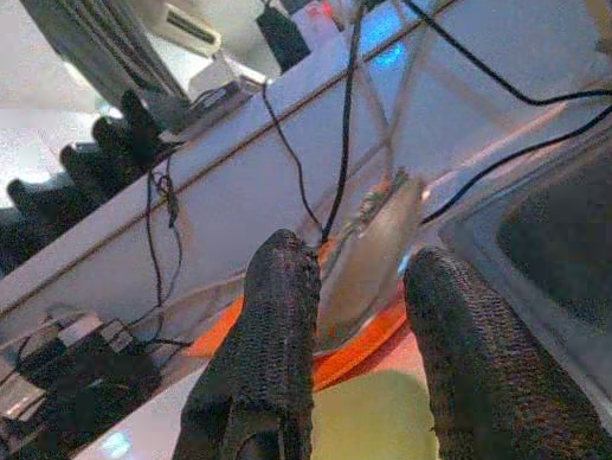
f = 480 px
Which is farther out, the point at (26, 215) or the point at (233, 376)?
the point at (26, 215)
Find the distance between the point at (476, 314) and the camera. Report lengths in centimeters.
about 7.1 centimeters
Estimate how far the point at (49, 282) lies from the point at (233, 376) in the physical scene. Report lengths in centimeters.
about 69.3 centimeters
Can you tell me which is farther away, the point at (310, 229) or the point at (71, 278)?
the point at (71, 278)
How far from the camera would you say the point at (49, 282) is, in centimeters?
about 66.6 centimeters
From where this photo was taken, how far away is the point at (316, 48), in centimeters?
about 58.9 centimeters
